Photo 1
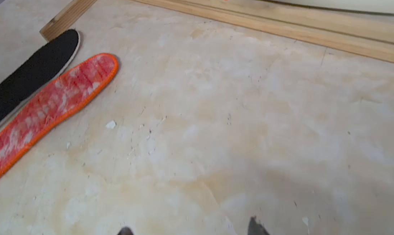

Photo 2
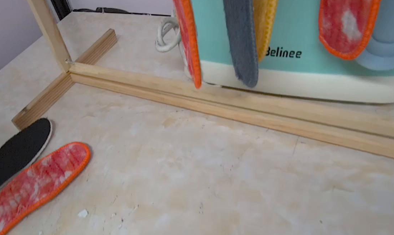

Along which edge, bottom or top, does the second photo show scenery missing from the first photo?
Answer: Top
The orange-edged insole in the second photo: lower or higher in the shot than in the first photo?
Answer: Lower
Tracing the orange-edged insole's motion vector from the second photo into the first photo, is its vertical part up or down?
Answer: Up
